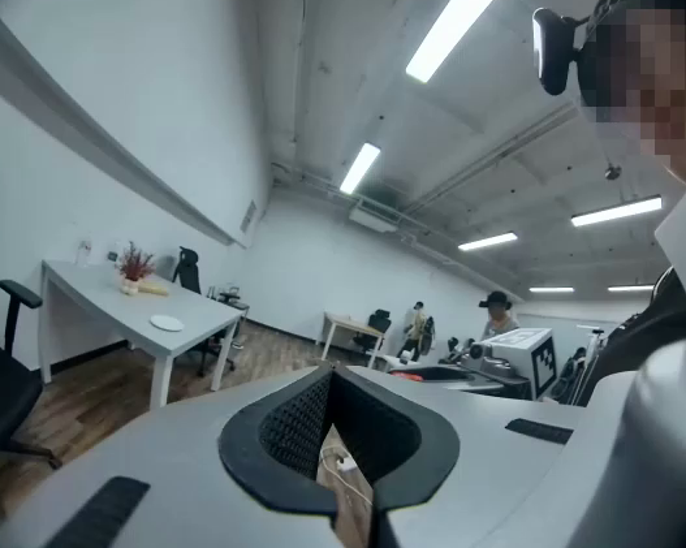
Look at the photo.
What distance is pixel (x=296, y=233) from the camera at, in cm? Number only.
410.5
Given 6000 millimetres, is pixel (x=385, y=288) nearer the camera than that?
Yes
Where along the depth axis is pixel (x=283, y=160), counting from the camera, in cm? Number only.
315.8
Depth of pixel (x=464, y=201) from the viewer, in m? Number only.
3.385
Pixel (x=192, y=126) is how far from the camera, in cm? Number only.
104.8
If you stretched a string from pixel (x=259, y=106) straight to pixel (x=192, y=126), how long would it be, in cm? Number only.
123.6
